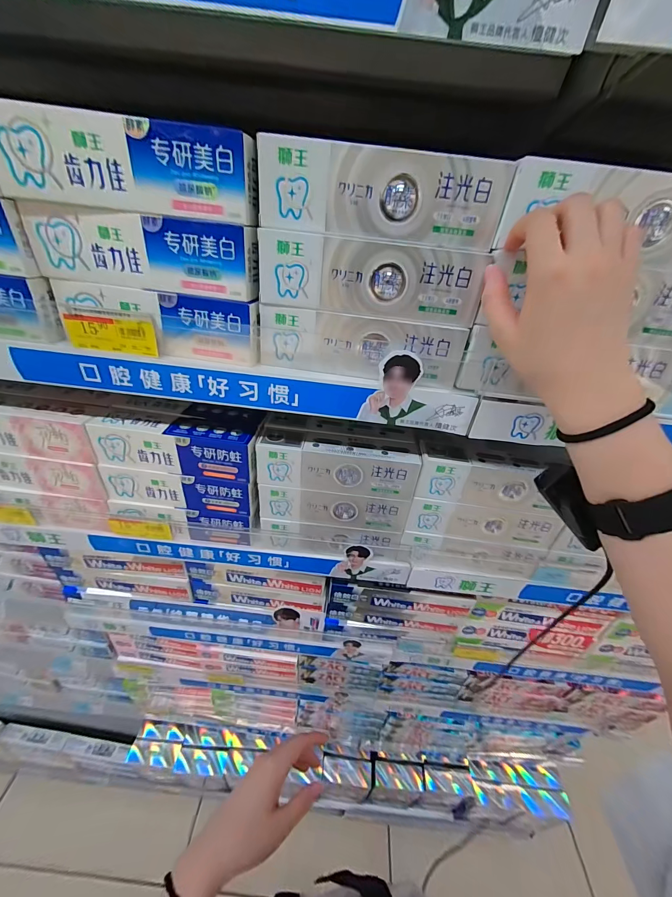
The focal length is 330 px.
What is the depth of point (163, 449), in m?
0.378
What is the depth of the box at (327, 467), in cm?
39.8
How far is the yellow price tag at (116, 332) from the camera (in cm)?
30.3
